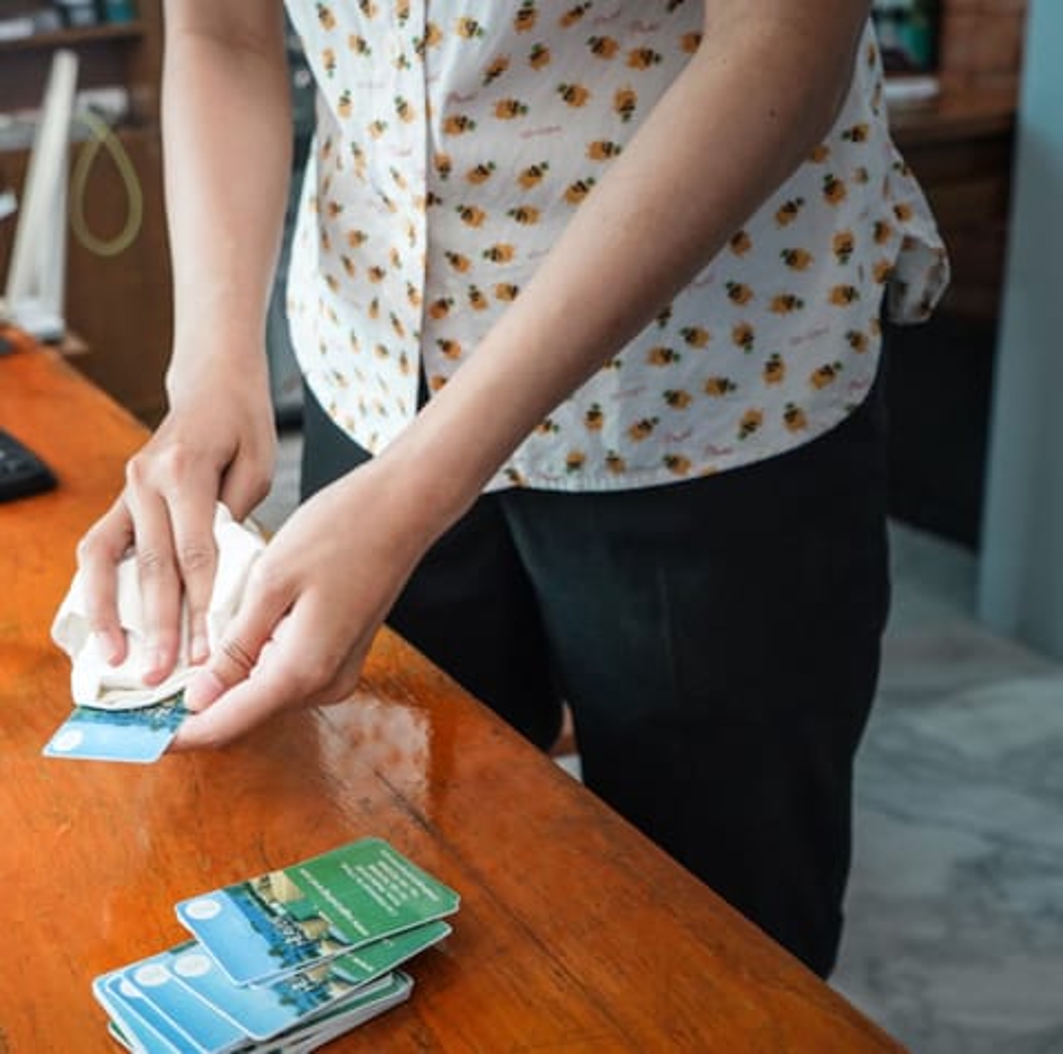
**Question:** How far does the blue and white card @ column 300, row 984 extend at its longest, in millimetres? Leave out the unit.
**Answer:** 78

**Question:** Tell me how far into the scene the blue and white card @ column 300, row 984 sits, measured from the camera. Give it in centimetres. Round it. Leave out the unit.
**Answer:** 76

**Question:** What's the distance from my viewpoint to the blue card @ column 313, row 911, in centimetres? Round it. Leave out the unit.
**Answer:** 79

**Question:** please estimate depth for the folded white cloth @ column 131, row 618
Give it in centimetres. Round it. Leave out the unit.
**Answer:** 92

